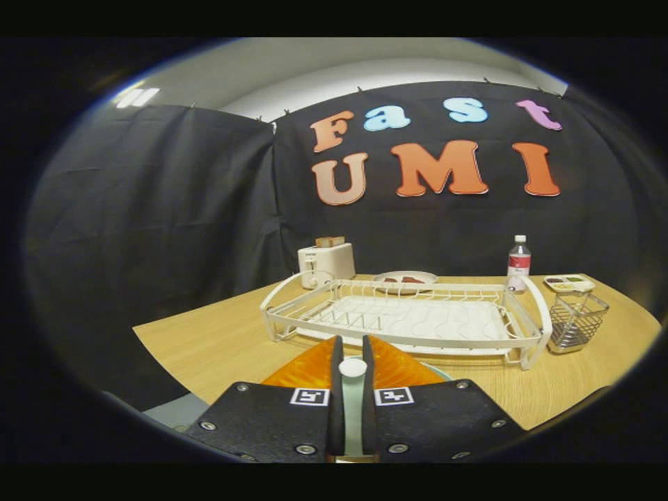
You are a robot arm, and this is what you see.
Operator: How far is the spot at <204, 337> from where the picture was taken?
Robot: 38.7 centimeters
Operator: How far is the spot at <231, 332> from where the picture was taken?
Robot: 41.8 centimeters
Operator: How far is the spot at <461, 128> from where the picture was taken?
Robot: 63.9 centimeters
